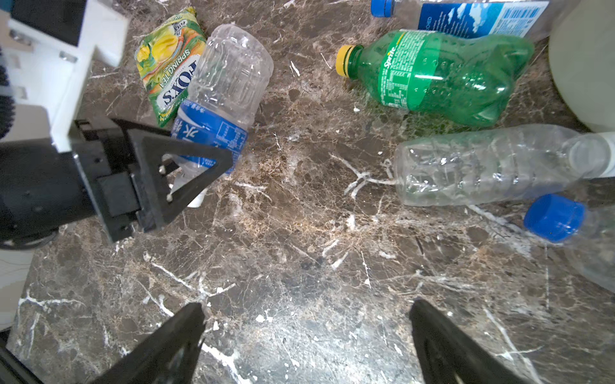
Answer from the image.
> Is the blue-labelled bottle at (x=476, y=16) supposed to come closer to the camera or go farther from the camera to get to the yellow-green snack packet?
farther
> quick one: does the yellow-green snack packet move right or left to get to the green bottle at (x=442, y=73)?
right
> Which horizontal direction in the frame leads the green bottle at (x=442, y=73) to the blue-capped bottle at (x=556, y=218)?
right
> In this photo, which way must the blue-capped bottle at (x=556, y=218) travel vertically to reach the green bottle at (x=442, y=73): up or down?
up
